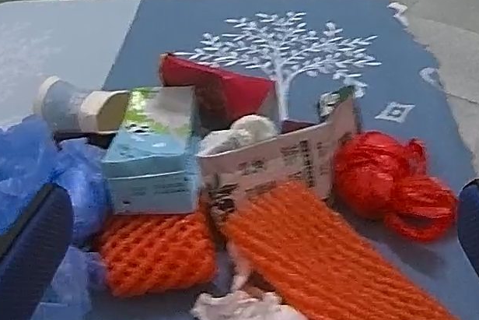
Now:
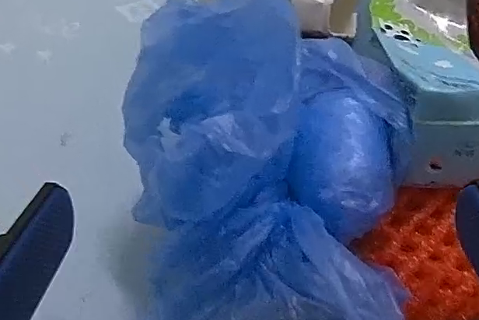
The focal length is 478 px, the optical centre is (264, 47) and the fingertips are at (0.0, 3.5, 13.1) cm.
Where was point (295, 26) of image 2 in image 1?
[45, 134]
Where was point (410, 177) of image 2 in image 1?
[115, 209]
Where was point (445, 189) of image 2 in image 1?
[144, 214]
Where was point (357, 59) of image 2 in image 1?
[89, 148]
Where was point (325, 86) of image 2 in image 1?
[68, 164]
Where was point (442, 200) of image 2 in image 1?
[141, 220]
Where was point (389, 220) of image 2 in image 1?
[107, 232]
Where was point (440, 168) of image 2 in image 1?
[129, 203]
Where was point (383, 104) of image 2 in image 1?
[93, 171]
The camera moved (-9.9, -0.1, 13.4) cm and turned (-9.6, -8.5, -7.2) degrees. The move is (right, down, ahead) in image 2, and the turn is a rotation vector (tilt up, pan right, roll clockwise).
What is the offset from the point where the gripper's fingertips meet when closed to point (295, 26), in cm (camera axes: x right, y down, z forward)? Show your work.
Same point in image 1: (45, 134)
Lens distortion: too large to triangulate
Depth by eye ~ 13.8 cm
Right of the camera = (x - centre x) * depth / focal length = (295 - 264) * 13.8 / 478 = 0.9 cm
Down from the camera = (y - centre y) * depth / focal length = (26 - 47) * 13.8 / 478 = -0.6 cm
Offset = (right, down, depth) - fingertips = (0.9, -0.6, 13.8) - (0.0, 3.5, 13.1) = (0.9, -4.1, 0.7) cm
Between the fingers? no
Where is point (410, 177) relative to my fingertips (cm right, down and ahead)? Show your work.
Same point in image 1: (115, 209)
Lens distortion: too large to triangulate
Depth by eye ~ 14.0 cm
Right of the camera ~ 4.5 cm
Down from the camera ~ 4.0 cm
Offset = (right, down, depth) - fingertips = (4.5, 4.0, 14.0) - (0.0, 3.5, 13.1) = (4.5, 0.5, 0.9) cm
Between the fingers? maybe
